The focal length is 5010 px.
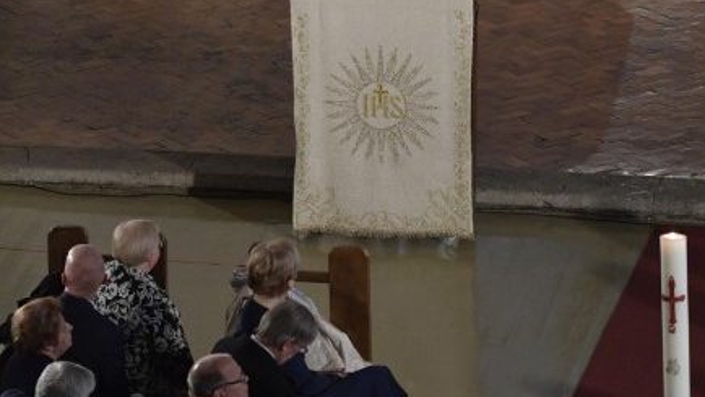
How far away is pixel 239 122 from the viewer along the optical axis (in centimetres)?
2429

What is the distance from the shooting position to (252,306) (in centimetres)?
1659

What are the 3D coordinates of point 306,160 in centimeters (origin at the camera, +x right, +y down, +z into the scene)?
(-20, -16, 2145)

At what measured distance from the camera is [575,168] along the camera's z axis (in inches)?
900

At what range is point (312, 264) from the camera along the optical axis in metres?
21.3

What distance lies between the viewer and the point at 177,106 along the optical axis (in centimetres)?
2469

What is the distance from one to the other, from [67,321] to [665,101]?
8.38 m

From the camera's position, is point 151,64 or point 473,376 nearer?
point 473,376

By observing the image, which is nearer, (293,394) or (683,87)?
(293,394)

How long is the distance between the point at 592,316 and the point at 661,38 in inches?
234

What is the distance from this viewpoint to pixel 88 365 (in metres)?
16.1

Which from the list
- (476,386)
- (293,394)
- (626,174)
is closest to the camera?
(293,394)

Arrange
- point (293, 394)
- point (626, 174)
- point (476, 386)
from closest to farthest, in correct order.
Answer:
1. point (293, 394)
2. point (476, 386)
3. point (626, 174)

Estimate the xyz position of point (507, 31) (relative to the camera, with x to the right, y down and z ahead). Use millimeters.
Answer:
(819, -879, 26483)

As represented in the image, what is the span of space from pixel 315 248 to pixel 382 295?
991mm

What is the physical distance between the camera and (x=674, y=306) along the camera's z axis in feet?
39.1

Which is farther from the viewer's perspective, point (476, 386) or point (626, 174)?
point (626, 174)

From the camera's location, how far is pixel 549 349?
771 inches

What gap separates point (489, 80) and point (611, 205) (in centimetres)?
325

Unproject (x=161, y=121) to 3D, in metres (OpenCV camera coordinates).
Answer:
(-0.93, -0.38, 24.36)

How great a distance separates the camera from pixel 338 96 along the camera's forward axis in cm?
2119

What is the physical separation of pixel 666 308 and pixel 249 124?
12385 millimetres

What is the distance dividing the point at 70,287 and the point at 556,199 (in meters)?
5.93
